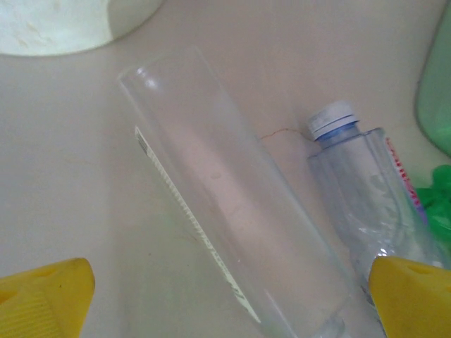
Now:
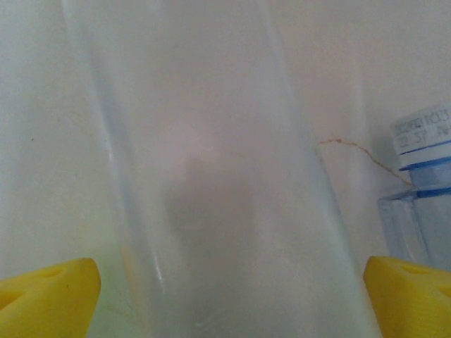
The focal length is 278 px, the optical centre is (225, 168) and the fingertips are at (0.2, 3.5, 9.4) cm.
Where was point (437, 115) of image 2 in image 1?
[321, 112]
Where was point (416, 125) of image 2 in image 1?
[315, 118]
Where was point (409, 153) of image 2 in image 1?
[316, 132]
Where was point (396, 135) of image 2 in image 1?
[309, 124]
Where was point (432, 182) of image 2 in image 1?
[327, 143]
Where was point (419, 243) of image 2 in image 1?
[327, 174]
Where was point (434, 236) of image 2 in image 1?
[331, 168]
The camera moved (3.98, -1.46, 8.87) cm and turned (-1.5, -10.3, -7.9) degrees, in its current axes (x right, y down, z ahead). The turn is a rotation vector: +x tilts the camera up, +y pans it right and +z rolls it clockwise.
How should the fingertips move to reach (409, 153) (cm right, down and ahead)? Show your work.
In image 1: (316, 132)
Lens distortion: small
Without the rotation = (316, 132) rotated by (1.5, 10.3, 7.9) degrees = (381, 139)
Disparity in x = 381 - 409 = -28 px
Pixels from centre = 381 - 225 = 156 px
Depth = (focal length * move right - pixels from centre * move ahead) / disparity = (278 * 3.98 - 156 * 8.87) / (-28) = (1106.44 - 1383.72) / (-28) = -277.28 / (-28) = 9.9 cm
Right of the camera = (x - centre x) * depth / focal length = (409 - 225) * 9.9 / 278 = 6.6 cm
Down from the camera = (y - centre y) * depth / focal length = (153 - 168) * 9.9 / 278 = -0.5 cm
From the fingertips = (right, down, depth) - fingertips = (6.6, -0.5, 9.9) - (0.2, 3.5, 9.4) = (6.4, -4.0, 0.5) cm
If I closed now, would that point be between the fingertips? no
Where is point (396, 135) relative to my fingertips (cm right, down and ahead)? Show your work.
In image 1: (309, 124)
Lens distortion: small
Without the rotation = (309, 124) rotated by (1.5, 10.3, 7.9) degrees = (374, 129)
Disparity in x = 374 - 396 = -22 px
Pixels from centre = 374 - 225 = 149 px
Depth = (focal length * move right - pixels from centre * move ahead) / disparity = (278 * 3.98 - 149 * 8.87) / (-22) = (1106.44 - 1321.63) / (-22) = -215.19 / (-22) = 9.8 cm
Right of the camera = (x - centre x) * depth / focal length = (396 - 225) * 9.8 / 278 = 6.0 cm
Down from the camera = (y - centre y) * depth / focal length = (135 - 168) * 9.8 / 278 = -1.2 cm
From the fingertips = (right, down, depth) - fingertips = (6.0, -1.2, 9.8) - (0.2, 3.5, 9.4) = (5.8, -4.7, 0.4) cm
If I closed now, would that point be between the fingertips? no
